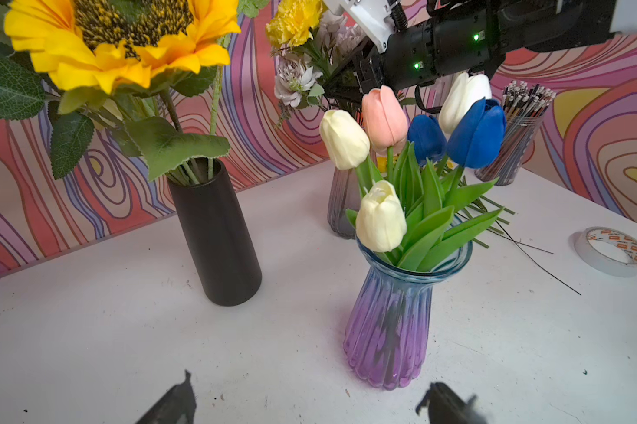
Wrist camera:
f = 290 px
<question>Assuming identical actual sizes, which would cover more pixels: the purple vase at (x=387, y=329) or the tape roll?</question>
<answer>the purple vase</answer>
<question>A puck slides from the tape roll horizontally toward the right border of the image. Will it go over the image's central vertical line?</question>
<answer>no</answer>
<question>If a scanner swept across the photo starting from its right edge, which would it reach first, the black vase at (x=211, y=216) or the tape roll?</question>
<answer>the tape roll</answer>
<question>If a sideways scanning beam hits the purple vase at (x=387, y=329) after the black vase at (x=211, y=216), is it travelling toward the right or left?</question>
<answer>right</answer>
